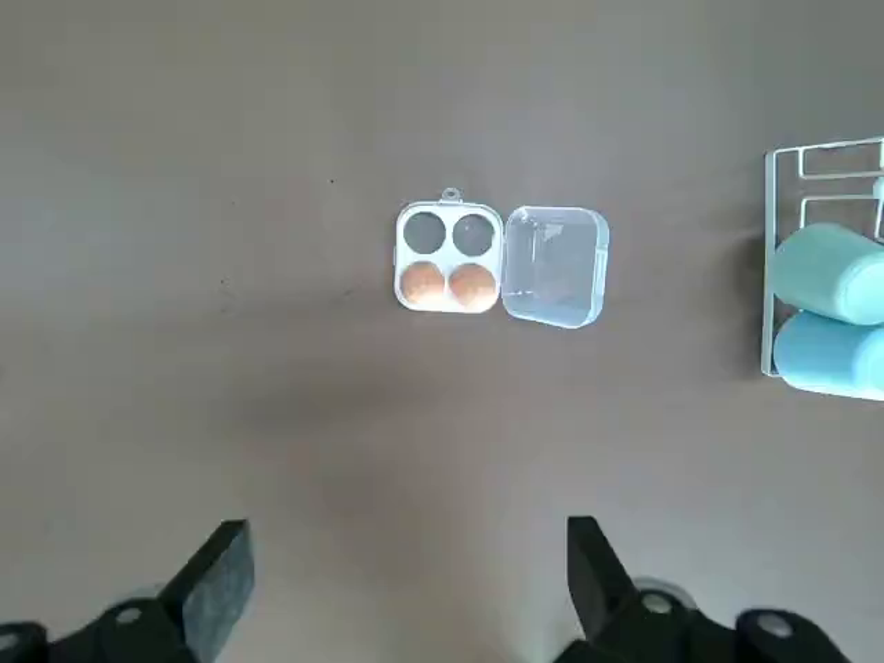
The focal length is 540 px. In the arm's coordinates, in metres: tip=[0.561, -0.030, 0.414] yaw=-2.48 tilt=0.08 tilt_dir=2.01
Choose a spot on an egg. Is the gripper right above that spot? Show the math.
Egg: pixel (474, 286)
Where the gripper would land: (443, 313)
Offset right in the image ~ 0.030 m
Offset up in the image ~ 0.031 m
Image right, in the arm's axes = (cos(yaw), sin(yaw)) = (cos(-2.48), sin(-2.48)) = (-0.789, -0.614)
Image up, in the arm's axes = (-sin(yaw), cos(yaw)) = (0.614, -0.789)
Move = offset right * image right + offset up * image up = 0.030 * (-0.789, -0.614) + 0.031 * (0.614, -0.789) = (-0.005, -0.043) m
Goal = tip + move = (0.561, -0.030) + (-0.005, -0.043) = (0.556, -0.073) m
Distance to move = sqrt((-0.005)**2 + (-0.043)**2) = 0.043 m
Lined up (within 0.02 m)? 0.043 >= 0.02, so no
